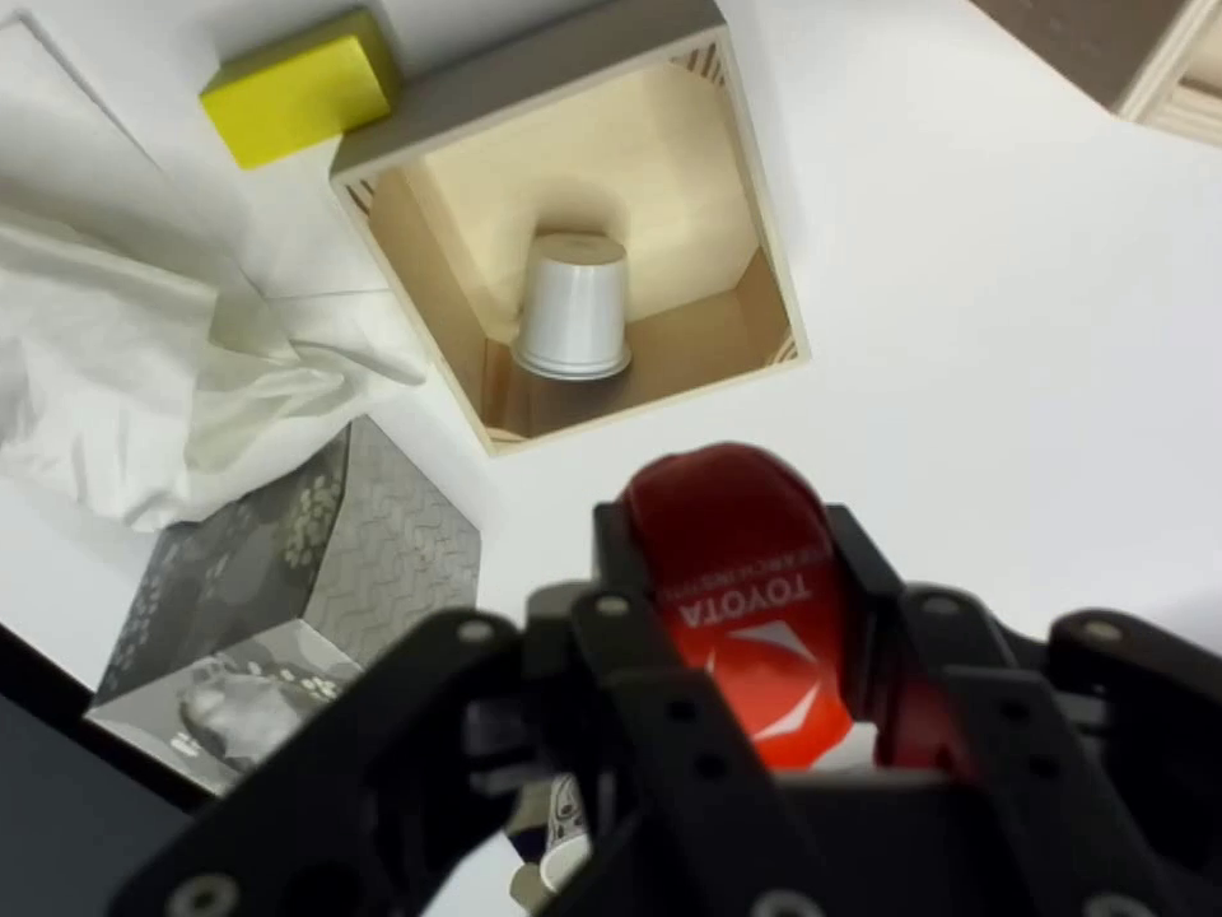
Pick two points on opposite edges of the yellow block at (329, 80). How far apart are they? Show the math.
Actual size ≈ 6.3 cm
Edges: (216, 128), (391, 55)
Size in pixels = √((391 − 216)² + (128 − 55)²) = 190 px
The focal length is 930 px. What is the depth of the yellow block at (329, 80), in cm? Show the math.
Depth = focal length × actual size / size in pixels = 930 × 6.3 / 190 = 30.8 cm
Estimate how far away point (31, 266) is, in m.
0.309
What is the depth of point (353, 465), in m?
0.384
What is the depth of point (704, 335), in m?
0.375
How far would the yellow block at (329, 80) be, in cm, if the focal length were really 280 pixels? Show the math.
Depth = focal length × actual size / size in pixels = 280 × 6.3 / 190 = 9.3 cm
